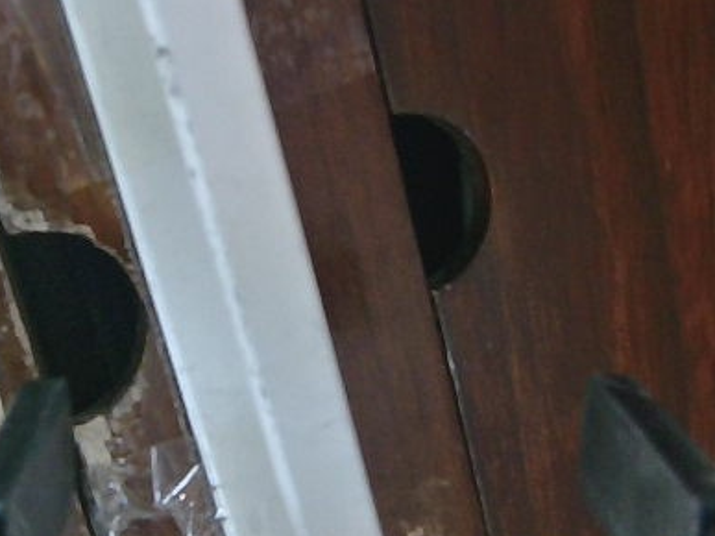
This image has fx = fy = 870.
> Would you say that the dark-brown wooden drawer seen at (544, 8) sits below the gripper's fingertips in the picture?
No.
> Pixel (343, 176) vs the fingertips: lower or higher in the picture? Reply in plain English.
Pixel (343, 176) is higher in the picture.
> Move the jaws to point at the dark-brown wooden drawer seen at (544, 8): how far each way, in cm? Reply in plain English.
In the wrist camera view, aligning the jaws with the dark-brown wooden drawer seen at (544, 8) takes a move of 4.8cm right and 6.6cm up.
